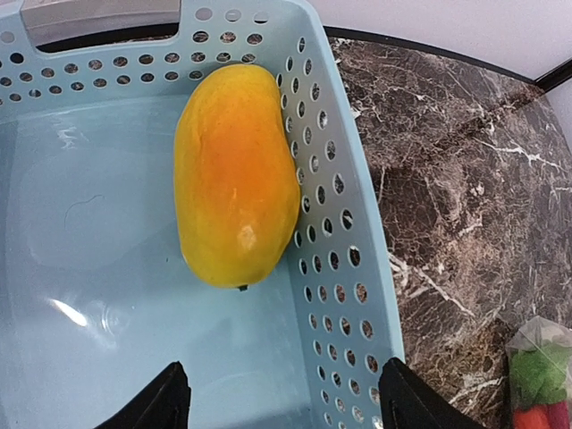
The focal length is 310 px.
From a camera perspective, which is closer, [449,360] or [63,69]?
[63,69]

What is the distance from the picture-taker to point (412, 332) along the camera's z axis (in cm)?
20.0

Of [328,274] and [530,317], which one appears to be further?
[530,317]

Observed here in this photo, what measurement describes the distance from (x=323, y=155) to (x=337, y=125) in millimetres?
17

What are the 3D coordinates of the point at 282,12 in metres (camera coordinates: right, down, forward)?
(0.002, -0.101, 0.130)

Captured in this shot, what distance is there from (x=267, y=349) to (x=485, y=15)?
441mm

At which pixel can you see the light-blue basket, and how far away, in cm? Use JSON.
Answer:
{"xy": [340, 224], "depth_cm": 12.6}

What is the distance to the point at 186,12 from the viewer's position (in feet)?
0.397

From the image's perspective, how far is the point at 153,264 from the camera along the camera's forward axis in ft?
0.511

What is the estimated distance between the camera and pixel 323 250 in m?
0.140

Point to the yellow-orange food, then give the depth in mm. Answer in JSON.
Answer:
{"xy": [237, 174], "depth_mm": 126}

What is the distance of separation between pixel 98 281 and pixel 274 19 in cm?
16.5

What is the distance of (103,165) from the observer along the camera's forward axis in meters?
0.158

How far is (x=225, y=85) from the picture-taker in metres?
0.138

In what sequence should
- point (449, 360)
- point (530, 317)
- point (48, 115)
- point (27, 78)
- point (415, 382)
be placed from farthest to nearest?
1. point (530, 317)
2. point (449, 360)
3. point (48, 115)
4. point (27, 78)
5. point (415, 382)

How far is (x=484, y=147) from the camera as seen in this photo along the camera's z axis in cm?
28.6

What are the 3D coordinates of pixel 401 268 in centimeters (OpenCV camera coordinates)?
(9.0, 3.8, 20.9)

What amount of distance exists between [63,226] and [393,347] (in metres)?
0.174

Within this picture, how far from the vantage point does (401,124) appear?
24.5 cm
